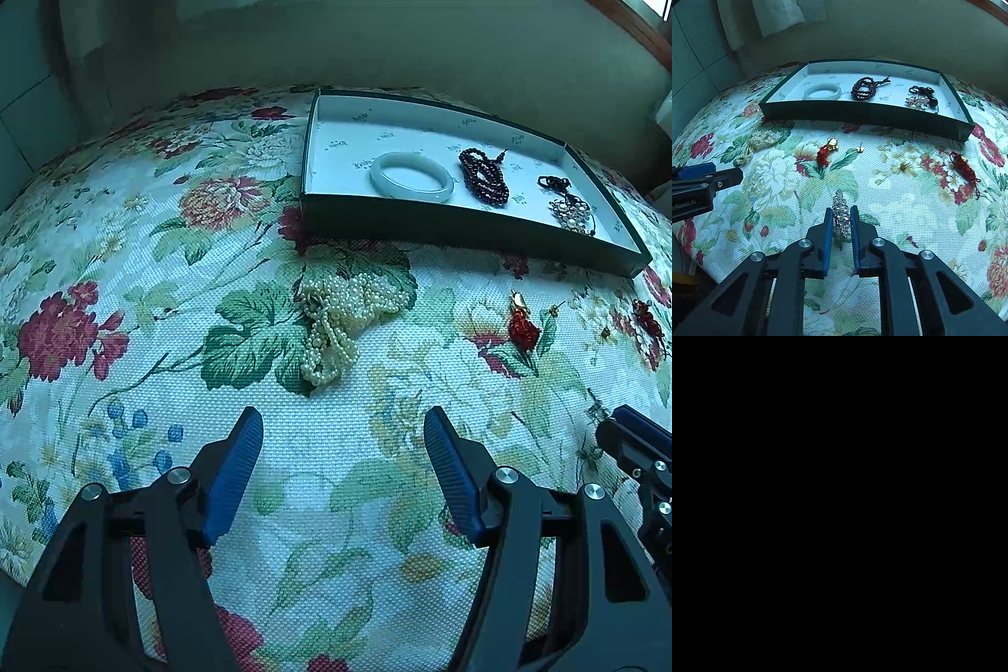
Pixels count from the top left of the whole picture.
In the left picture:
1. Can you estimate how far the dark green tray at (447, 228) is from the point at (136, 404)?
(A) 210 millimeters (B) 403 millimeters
A
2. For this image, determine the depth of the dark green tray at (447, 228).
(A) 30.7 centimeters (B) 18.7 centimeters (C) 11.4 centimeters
B
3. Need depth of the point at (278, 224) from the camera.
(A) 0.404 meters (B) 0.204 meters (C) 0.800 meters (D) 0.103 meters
B
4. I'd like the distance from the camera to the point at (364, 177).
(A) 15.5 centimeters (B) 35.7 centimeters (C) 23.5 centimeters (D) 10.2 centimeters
C
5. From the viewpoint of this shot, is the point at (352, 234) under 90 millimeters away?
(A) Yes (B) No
B
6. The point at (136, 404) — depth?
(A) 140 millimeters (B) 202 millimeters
A
